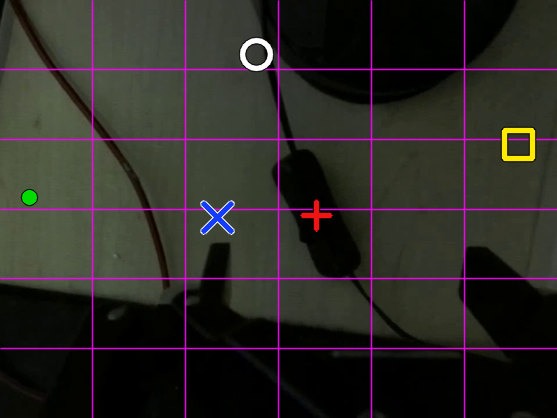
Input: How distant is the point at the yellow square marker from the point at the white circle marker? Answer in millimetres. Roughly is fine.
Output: ~132mm
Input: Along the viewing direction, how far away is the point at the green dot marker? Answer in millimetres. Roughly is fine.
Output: ~188mm
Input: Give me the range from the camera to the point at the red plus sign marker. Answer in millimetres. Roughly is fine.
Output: ~180mm
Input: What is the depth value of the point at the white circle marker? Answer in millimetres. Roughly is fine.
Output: ~190mm
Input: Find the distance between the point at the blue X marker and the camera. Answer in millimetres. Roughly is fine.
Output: ~196mm
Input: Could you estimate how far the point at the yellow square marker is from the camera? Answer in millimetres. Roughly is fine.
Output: ~207mm
